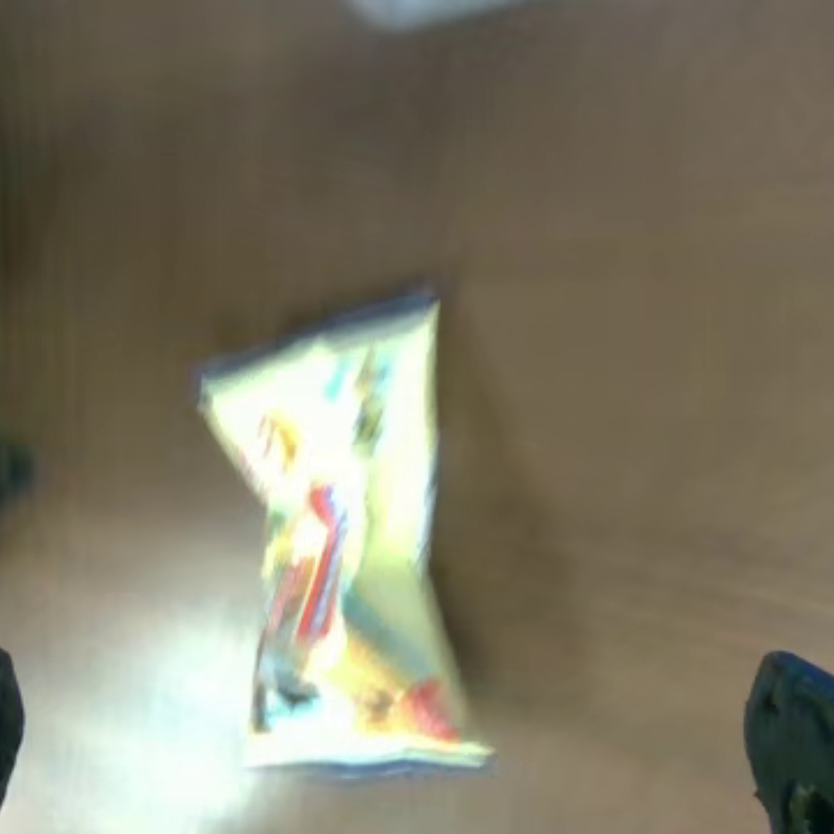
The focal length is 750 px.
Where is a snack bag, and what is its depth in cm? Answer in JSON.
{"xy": [318, 406], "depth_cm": 37.0}
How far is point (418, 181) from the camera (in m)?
0.366
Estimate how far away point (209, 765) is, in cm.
47.1
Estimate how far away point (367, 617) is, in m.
0.333
